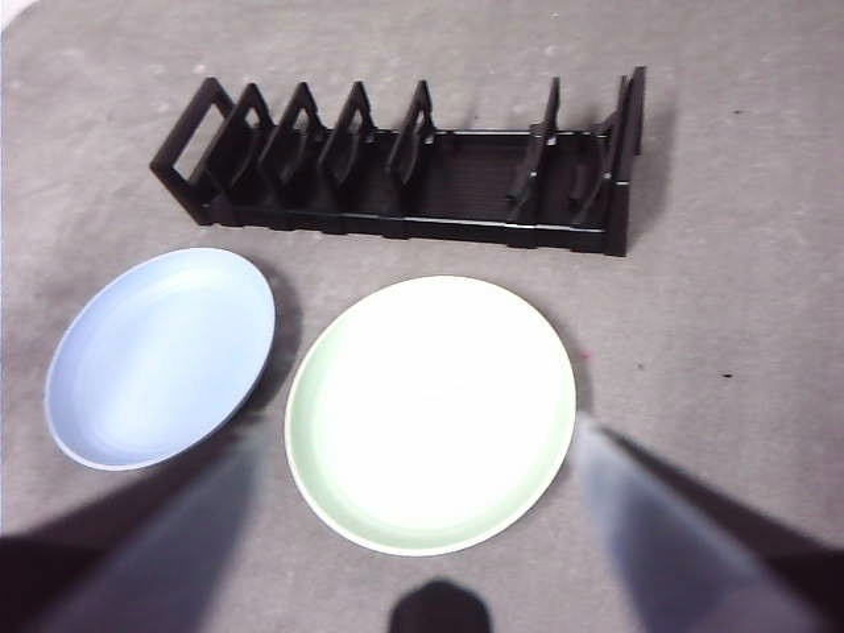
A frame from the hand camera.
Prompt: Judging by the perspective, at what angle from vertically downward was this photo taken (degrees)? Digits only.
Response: 34

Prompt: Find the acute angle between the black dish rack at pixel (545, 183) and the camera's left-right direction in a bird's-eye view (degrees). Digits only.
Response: 16

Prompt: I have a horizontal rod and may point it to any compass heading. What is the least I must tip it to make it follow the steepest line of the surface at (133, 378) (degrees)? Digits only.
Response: 1

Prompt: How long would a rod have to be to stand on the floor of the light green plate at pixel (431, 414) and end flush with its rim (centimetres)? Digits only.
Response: 1.6

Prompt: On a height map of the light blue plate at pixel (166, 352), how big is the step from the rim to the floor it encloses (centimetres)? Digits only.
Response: 2.2

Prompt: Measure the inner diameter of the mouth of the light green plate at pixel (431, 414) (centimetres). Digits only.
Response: 19.0

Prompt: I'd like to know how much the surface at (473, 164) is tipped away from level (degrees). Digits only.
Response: 2

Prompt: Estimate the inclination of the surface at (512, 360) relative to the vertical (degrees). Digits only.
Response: 89

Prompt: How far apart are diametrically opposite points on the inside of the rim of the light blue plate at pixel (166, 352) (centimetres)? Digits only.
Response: 18.5

